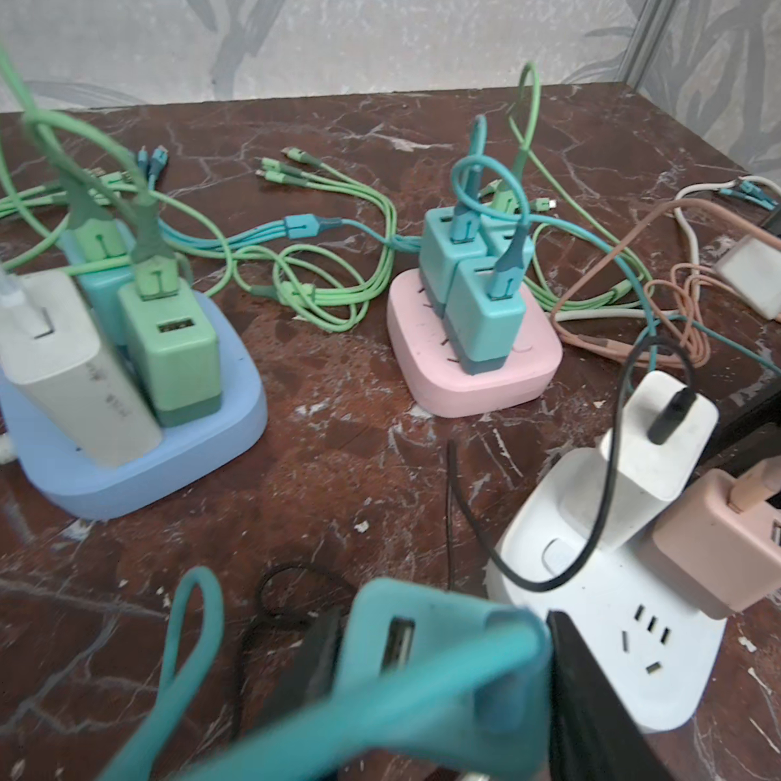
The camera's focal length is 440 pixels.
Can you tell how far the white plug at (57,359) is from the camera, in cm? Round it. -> That's 14 cm.
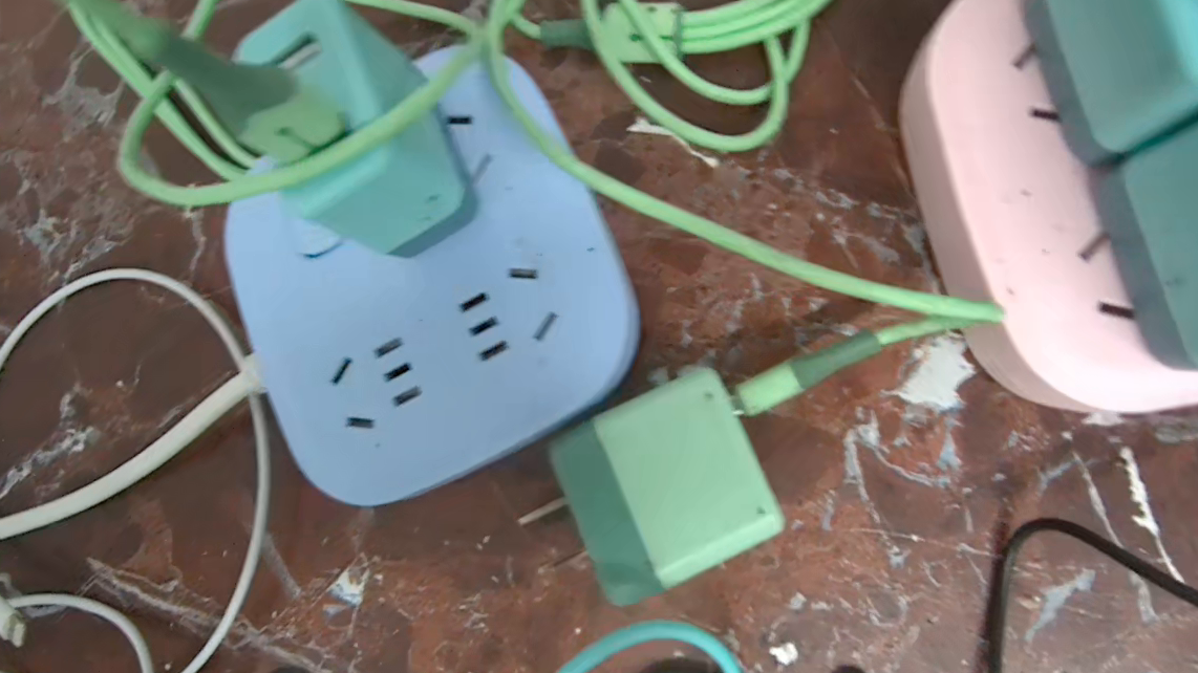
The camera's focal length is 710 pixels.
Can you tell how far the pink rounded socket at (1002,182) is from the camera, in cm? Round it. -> That's 16 cm.
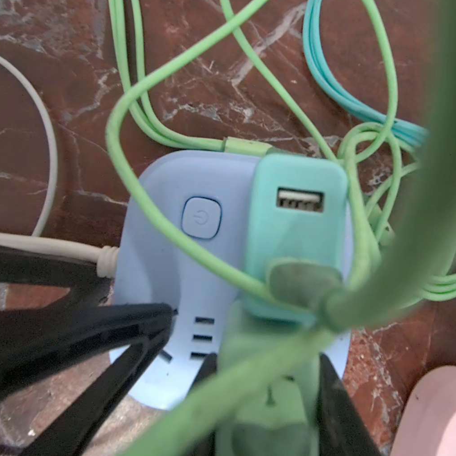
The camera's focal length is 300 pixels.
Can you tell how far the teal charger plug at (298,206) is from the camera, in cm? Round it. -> That's 8 cm.
